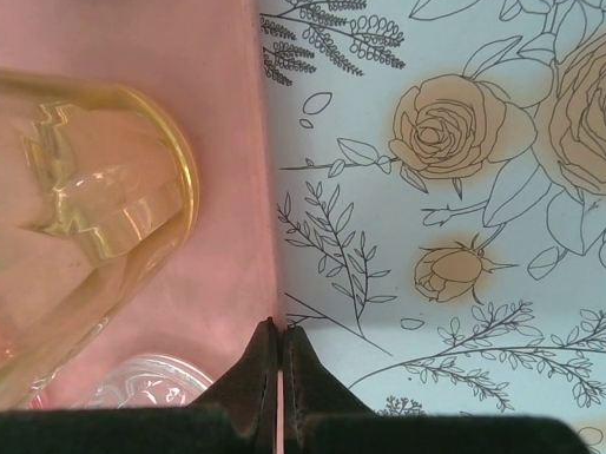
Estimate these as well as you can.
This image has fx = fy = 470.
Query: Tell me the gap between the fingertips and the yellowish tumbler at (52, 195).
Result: 7.9 centimeters
